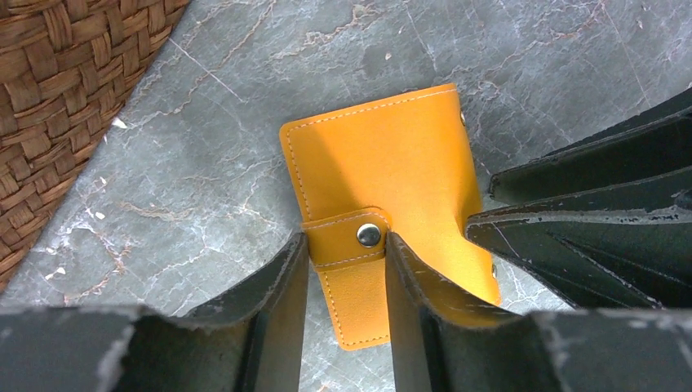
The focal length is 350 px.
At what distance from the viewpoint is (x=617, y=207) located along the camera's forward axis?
0.097 metres

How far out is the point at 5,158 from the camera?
0.109 meters

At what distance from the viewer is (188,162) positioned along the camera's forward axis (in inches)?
6.14

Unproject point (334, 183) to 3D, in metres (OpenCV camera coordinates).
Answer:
(-0.007, -0.006, 0.149)

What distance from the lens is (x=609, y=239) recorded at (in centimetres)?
10.6

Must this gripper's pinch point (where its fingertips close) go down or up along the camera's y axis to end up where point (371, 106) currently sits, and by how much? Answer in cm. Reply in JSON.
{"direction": "up", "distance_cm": 5.6}

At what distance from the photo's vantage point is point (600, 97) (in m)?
0.168

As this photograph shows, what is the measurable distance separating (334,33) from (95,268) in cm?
15.1

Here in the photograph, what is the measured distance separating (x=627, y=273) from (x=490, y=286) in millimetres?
59

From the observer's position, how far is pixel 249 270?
6.50 inches

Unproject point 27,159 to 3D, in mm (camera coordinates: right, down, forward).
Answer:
(-110, -13, 119)

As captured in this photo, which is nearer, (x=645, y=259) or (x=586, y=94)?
(x=645, y=259)

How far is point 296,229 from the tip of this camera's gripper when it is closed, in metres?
0.028

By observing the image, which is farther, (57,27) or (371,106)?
(371,106)

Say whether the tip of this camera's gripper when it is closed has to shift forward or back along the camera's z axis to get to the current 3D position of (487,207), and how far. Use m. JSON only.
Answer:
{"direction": "forward", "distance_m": 0.021}

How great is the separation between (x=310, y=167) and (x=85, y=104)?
0.274 feet

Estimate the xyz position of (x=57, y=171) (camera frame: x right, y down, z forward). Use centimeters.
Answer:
(-11.5, -1.0, 13.6)

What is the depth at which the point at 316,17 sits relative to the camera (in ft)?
0.499

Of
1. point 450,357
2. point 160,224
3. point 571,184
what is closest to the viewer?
point 450,357

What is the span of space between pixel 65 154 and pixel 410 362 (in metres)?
0.144

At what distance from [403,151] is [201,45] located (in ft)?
0.319

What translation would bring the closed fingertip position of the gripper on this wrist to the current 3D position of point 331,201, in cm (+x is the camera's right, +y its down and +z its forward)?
(-0.6, -1.7, 0.1)

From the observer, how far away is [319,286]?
16.9 cm

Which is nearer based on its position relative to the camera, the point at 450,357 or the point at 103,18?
the point at 450,357

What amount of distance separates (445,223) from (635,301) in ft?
0.222

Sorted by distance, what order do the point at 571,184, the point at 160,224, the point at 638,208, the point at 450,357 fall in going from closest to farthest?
the point at 450,357, the point at 638,208, the point at 571,184, the point at 160,224

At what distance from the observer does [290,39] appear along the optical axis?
0.153m
